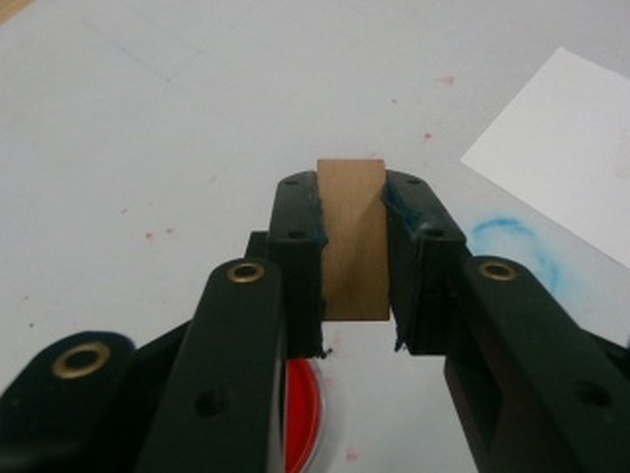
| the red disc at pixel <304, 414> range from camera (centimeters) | 17.9 |
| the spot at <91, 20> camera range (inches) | 12.6 |
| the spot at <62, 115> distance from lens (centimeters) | 28.4 |
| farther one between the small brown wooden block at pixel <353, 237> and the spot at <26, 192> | spot at <26, 192> |
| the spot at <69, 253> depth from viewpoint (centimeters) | 24.0 |
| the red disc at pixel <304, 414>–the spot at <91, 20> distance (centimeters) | 31.8 |
